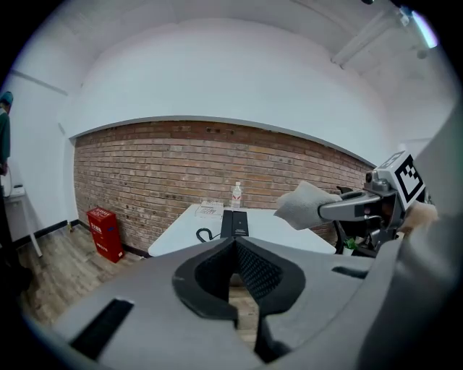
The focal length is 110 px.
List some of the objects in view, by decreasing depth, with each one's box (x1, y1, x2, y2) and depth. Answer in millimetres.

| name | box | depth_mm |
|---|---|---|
| clear plastic bottle | [230, 182, 242, 210] | 778 |
| white side table | [148, 205, 336, 257] | 640 |
| black rectangular box | [232, 211, 249, 236] | 499 |

